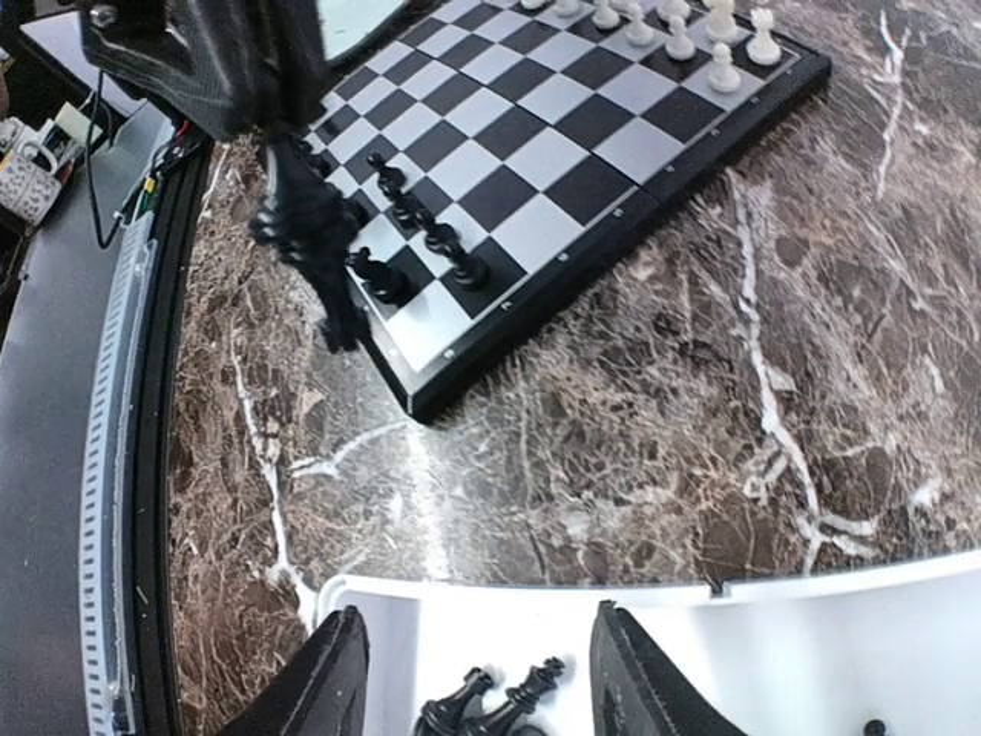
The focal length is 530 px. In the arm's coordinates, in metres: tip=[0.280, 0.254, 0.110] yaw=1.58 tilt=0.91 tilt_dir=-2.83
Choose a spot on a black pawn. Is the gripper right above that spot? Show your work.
Black pawn: at (512, 709)
Where the gripper would land: (574, 609)
Gap right in the image: about -0.021 m
Gap up in the image: about -0.037 m
Image right, in the arm's axes = (cos(yaw), sin(yaw)) = (cos(1.58), sin(1.58)) = (-0.009, 1.000)
Image up, in the arm's axes = (-sin(yaw), cos(yaw)) = (-1.000, -0.009)
Move = gap right * image right + gap up * image up = -0.021 * (-0.009, 1.000) + (-0.037) * (-1.000, -0.009) = (0.037, -0.021) m
Goal = tip + move = (0.280, 0.254) + (0.037, -0.021) = (0.317, 0.233) m
Distance to move = sqrt(0.037^2 + (-0.021)^2) = 0.043 m
Lined up (within 0.02 m)? 0.043 >= 0.02, so no
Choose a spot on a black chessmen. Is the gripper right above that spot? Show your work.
Black chessmen: at (383, 279)
Where the gripper would land: (574, 609)
Gap right in the image: about -0.076 m
Gap up in the image: about 0.146 m
Image right, in the arm's axes = (cos(yaw), sin(yaw)) = (cos(1.58), sin(1.58)) = (-0.009, 1.000)
Image up, in the arm's axes = (-sin(yaw), cos(yaw)) = (-1.000, -0.009)
Move = gap right * image right + gap up * image up = -0.076 * (-0.009, 1.000) + 0.146 * (-1.000, -0.009) = (-0.145, -0.077) m
Goal = tip + move = (0.280, 0.254) + (-0.145, -0.077) = (0.135, 0.177) m
Distance to move = sqrt((-0.145)^2 + (-0.077)^2) = 0.164 m
Lined up (within 0.02 m)? 0.164 >= 0.02, so no
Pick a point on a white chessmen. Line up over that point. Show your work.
White chessmen: at (724, 75)
Where the gripper would land: (574, 609)
Gap right in the image: about 0.102 m
Gap up in the image: about 0.225 m
Image right, in the arm's axes = (cos(yaw), sin(yaw)) = (cos(1.58), sin(1.58)) = (-0.009, 1.000)
Image up, in the arm's axes = (-sin(yaw), cos(yaw)) = (-1.000, -0.009)
Move = gap right * image right + gap up * image up = 0.102 * (-0.009, 1.000) + 0.225 * (-1.000, -0.009) = (-0.226, 0.100) m
Goal = tip + move = (0.280, 0.254) + (-0.226, 0.100) = (0.054, 0.354) m
Distance to move = sqrt((-0.226)^2 + 0.100^2) = 0.247 m
Lined up before the move (within 0.02 m)? 0.247 >= 0.02, so no
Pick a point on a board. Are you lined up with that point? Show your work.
Board: at (546, 137)
Where the gripper would land: (574, 609)
Gap right in the image: about 0.007 m, ignoring height (the point only appears left of the landing spot because of the viewpoint)
Gap up in the image: about 0.216 m
Image right, in the arm's axes = (cos(yaw), sin(yaw)) = (cos(1.58), sin(1.58)) = (-0.009, 1.000)
Image up, in the arm's axes = (-sin(yaw), cos(yaw)) = (-1.000, -0.009)
Move = gap right * image right + gap up * image up = 0.007 * (-0.009, 1.000) + 0.216 * (-1.000, -0.009) = (-0.216, 0.005) m
Goal = tip + move = (0.280, 0.254) + (-0.216, 0.005) = (0.064, 0.259) m
Distance to move = sqrt((-0.216)^2 + 0.005^2) = 0.216 m
Lined up (within 0.02 m)? 0.216 >= 0.02, so no
